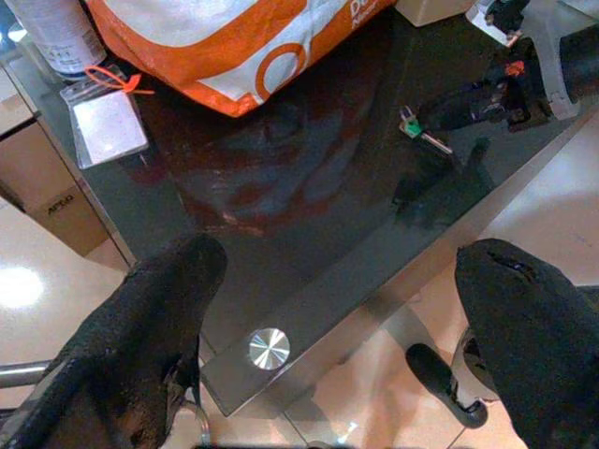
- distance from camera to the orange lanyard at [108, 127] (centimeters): 34.4
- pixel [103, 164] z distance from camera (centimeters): 33.1
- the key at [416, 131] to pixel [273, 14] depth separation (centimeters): 6.2
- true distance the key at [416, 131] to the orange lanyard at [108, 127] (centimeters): 28.5
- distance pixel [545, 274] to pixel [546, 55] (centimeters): 22.8
